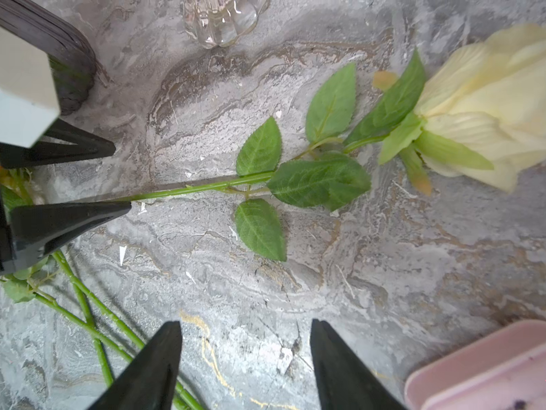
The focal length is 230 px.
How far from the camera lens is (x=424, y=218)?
16.1 cm

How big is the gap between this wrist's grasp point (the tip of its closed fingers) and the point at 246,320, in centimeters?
9.6

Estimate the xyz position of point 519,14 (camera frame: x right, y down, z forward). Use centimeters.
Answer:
(15.3, -11.1, 16.1)

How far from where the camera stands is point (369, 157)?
6.85 inches

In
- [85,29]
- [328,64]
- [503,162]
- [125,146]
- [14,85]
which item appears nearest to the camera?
[14,85]

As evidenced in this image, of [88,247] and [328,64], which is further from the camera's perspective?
[88,247]

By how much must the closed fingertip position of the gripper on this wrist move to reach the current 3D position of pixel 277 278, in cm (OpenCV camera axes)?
(1.2, 0.4, 8.5)

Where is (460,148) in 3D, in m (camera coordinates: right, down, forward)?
(0.096, -0.028, 0.131)

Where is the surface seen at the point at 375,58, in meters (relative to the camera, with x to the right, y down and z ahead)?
(0.075, -0.102, 0.179)

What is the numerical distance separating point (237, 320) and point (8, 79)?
18.6 cm

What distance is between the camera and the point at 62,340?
0.230 meters

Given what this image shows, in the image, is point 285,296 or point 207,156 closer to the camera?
point 285,296

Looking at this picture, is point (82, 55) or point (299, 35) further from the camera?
point (82, 55)

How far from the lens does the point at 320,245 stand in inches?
6.90

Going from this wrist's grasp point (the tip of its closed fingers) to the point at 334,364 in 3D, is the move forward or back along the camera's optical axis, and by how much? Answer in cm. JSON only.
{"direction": "back", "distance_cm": 2.0}

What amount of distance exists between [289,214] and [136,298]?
16.8 centimetres

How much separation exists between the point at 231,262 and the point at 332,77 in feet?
0.509

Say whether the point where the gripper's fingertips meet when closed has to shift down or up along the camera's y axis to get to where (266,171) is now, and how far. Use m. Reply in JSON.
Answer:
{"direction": "up", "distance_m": 0.075}

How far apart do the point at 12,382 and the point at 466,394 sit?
441 mm

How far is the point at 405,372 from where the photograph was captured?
0.154 meters

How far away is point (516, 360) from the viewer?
4.91 inches

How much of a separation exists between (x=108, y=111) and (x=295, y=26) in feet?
0.716

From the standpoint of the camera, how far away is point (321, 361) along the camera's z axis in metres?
0.088

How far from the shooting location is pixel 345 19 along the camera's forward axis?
0.613 ft

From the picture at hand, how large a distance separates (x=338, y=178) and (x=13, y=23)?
12.53 inches

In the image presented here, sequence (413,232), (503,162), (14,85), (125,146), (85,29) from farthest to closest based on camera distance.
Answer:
(85,29), (125,146), (413,232), (503,162), (14,85)

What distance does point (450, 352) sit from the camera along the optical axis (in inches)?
5.91
